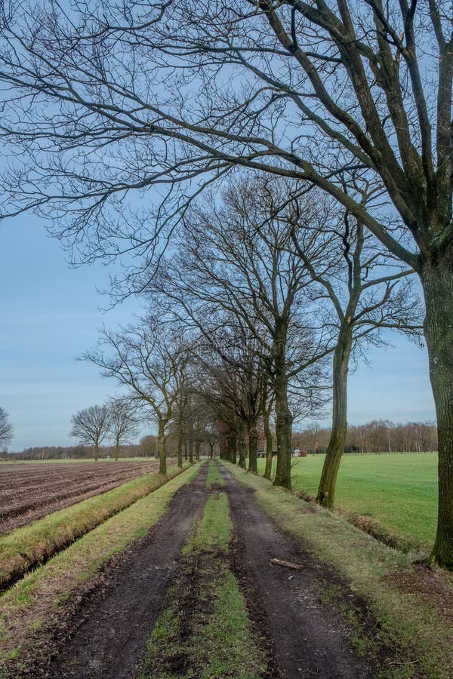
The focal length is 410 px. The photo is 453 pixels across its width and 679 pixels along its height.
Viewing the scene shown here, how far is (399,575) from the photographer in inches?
222

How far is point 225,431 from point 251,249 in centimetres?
3551

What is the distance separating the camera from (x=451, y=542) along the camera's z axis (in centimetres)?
551

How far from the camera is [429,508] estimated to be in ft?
52.9

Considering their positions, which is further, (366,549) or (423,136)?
(366,549)

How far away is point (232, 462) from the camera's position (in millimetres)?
52312

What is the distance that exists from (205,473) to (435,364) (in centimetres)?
2890

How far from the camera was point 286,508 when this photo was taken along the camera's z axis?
12117 millimetres

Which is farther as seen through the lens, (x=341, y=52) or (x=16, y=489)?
(x=16, y=489)

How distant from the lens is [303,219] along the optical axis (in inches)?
528

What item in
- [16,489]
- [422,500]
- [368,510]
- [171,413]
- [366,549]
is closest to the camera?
[366,549]

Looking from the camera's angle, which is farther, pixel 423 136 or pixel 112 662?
pixel 423 136

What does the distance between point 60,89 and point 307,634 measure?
23.7 feet

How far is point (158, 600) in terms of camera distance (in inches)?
207

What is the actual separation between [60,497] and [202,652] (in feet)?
54.4

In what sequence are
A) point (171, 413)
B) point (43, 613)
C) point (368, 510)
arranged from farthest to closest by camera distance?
point (171, 413)
point (368, 510)
point (43, 613)

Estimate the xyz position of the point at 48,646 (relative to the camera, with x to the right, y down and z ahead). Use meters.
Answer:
(-1.76, 3.05, 4.05)

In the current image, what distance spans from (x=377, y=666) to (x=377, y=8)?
7.04 m

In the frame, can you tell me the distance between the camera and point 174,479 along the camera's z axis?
26672 millimetres

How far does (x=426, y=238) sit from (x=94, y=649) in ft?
21.3

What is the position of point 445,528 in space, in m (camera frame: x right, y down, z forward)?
(3.01, 2.60, 5.63)

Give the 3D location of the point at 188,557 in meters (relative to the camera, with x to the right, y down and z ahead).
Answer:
(-0.68, 3.89, 7.27)

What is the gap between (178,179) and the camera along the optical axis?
21.5 feet
